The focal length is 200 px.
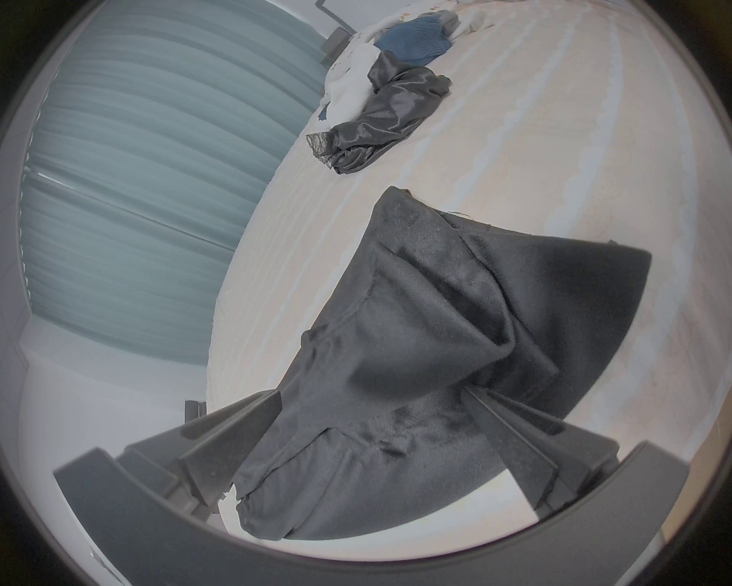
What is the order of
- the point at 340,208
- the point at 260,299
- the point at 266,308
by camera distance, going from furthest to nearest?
the point at 260,299 > the point at 266,308 > the point at 340,208

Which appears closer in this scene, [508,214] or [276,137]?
[508,214]

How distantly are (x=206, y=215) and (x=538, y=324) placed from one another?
1.727 metres

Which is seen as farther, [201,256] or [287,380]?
[201,256]

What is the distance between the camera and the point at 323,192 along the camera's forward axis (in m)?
0.325

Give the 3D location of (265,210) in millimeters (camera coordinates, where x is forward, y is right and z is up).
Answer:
(732, -413, 342)

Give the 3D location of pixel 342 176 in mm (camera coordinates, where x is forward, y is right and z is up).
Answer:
(291, -38, 189)

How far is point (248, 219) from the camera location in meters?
1.322

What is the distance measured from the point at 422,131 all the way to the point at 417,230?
150mm

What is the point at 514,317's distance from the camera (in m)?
0.088

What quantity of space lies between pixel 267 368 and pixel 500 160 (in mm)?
397

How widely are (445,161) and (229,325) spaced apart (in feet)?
2.704

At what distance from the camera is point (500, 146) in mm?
118

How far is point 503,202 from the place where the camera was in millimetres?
112

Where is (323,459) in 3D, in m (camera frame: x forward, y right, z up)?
(0.150, -0.039, -0.155)

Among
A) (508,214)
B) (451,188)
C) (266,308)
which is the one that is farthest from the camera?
(266,308)

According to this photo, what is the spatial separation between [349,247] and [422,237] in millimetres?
100

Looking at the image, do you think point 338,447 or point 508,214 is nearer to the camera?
point 508,214

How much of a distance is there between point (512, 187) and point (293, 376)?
27.3cm

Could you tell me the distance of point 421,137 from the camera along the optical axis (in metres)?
0.185

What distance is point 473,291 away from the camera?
0.105m

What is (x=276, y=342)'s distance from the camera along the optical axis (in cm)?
29.4

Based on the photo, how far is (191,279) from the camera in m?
1.326
